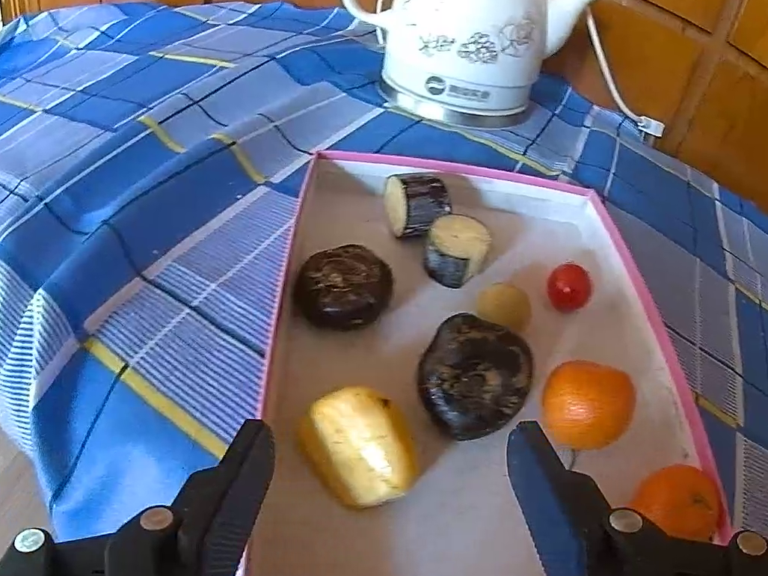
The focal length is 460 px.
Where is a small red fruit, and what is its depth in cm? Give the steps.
Position in the image: (569, 286)
Opposite edges: (558, 266), (579, 308)
Apparent size = sqrt((579 - 558)^2 + (308 - 266)^2) = 47 px
Actual size ≈ 2.5 cm
Depth = focal length * actual size / apparent size = 460 * 2.5 / 47 = 24.5 cm
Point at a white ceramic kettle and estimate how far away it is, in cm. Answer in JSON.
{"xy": [469, 25], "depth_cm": 31.8}
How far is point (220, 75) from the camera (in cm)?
36.0
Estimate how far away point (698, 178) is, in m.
0.42
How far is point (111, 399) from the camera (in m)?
0.17
